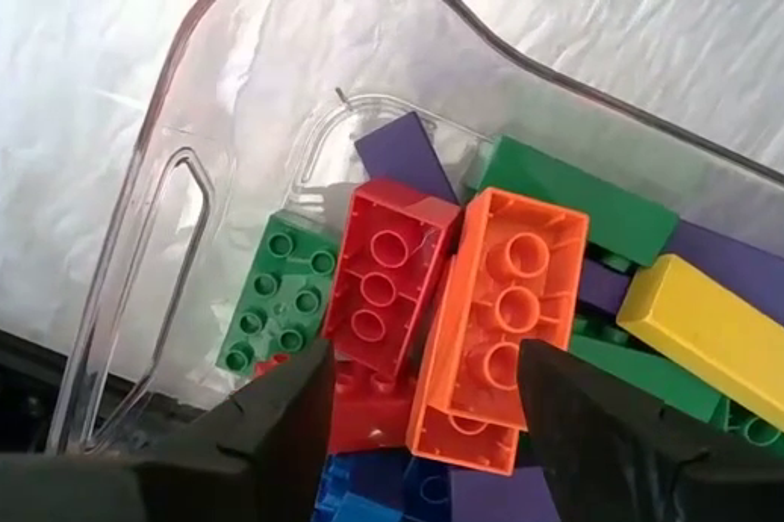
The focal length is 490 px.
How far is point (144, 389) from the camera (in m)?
0.219
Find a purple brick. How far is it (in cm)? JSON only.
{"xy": [397, 152], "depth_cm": 17.2}
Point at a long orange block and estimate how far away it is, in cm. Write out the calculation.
Location: (510, 301)
Endpoints: (478, 420), (537, 201)
Span in pixels = √((537 − 478)² + (420 − 201)²) = 227 px
Physical span ≈ 6.3 cm
Distance from the camera = focal length × physical span / span in pixels = 490 × 6.3 / 227 = 13.6 cm
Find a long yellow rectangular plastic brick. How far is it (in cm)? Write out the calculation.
Location: (683, 312)
Endpoints: (714, 387), (762, 315)
Span in pixels = √((762 − 714)² + (387 − 315)²) = 87 px
Physical span ≈ 2.8 cm
Distance from the camera = focal length × physical span / span in pixels = 490 × 2.8 / 87 = 15.8 cm
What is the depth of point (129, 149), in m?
0.194
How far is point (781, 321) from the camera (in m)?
0.175
